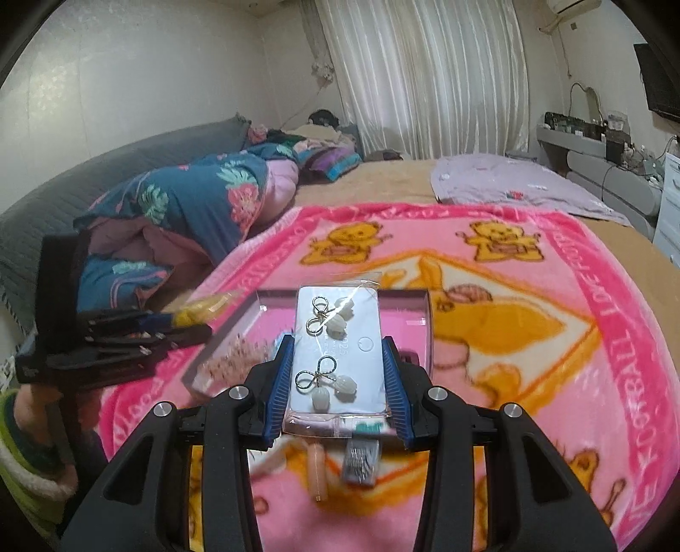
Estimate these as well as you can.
Depth to point (x=308, y=175), please. Roughly is fine.
About 133 cm
How far from the camera would you say the small grey packet at (x=361, y=463) is? Roughly is fine.
About 19 cm
Distance from the floral quilt at (x=187, y=199) to the small grey packet at (x=361, y=463)? Roughly is fine.
About 63 cm
Who's closer to the camera, the floral quilt at (x=187, y=199) or the pink tube at (x=317, y=471)?
The pink tube
I wonder if point (x=219, y=108) is further away from the camera than point (x=546, y=401). Yes or no?
Yes
Tell me which of point (x=373, y=266) and point (x=502, y=384) sits nearer to the lens.
Point (x=502, y=384)
Can you tell me which is farther away, point (x=487, y=120) or point (x=155, y=106)?
Point (x=487, y=120)
